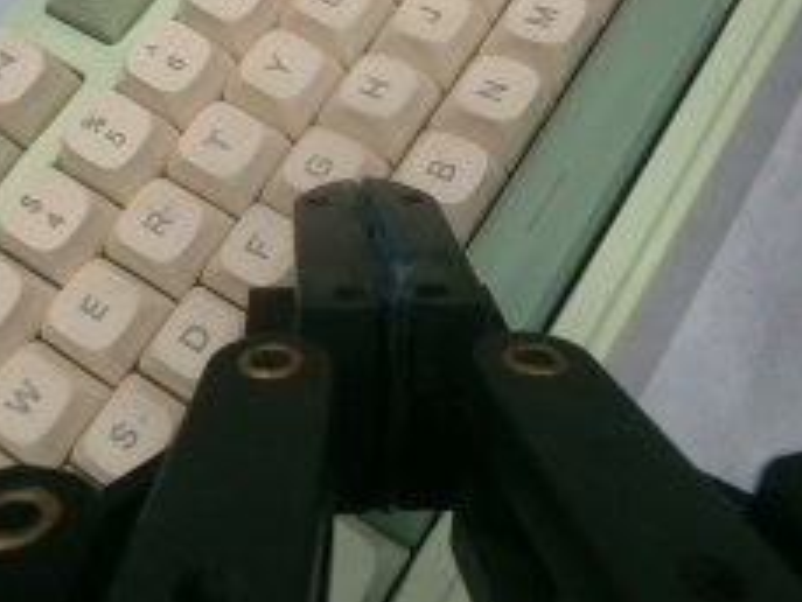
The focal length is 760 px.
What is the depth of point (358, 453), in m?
0.09
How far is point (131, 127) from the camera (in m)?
0.15
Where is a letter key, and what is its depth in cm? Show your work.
Location: (155, 232)
Edges: (139, 275), (192, 197)
Span in pixels = √((192 - 139)² + (275 - 197)²) = 94 px
Physical span ≈ 1.7 cm
Depth = focal length × physical span / span in pixels = 760 × 1.7 / 94 = 13.7 cm
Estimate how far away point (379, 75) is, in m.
0.14
